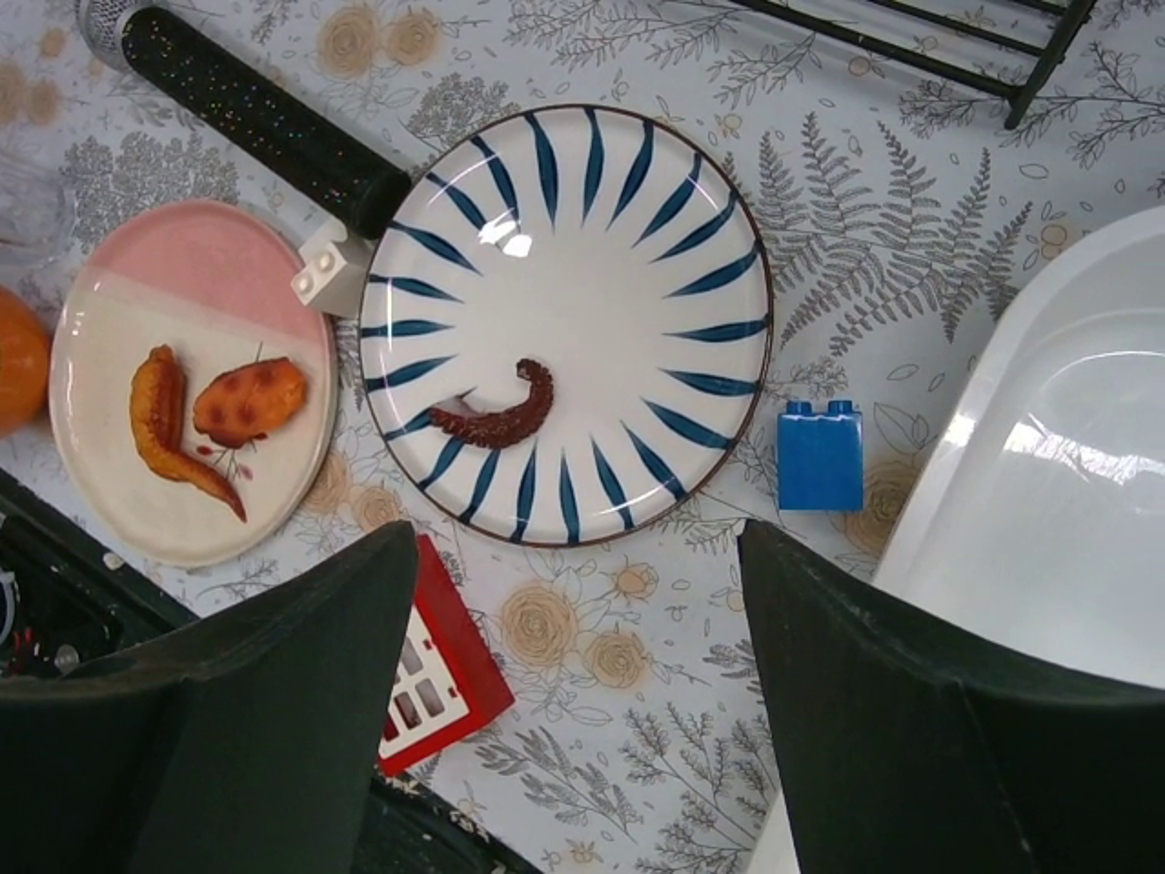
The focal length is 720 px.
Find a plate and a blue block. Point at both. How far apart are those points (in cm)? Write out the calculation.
Plate: at (576, 241), depth ≈ 33.6 cm
Blue block: at (820, 445), depth ≈ 27.6 cm
Difference in the image plane ≈ 13.5 cm
Depth difference = 33.6 - 27.6 = 6.0 cm
Total distance = √(difference in the image plane² + depth difference²) = √(13.5² + 6.0²) = 14.8 cm
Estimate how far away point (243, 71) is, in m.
0.371
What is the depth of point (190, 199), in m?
0.407
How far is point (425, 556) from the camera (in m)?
0.355
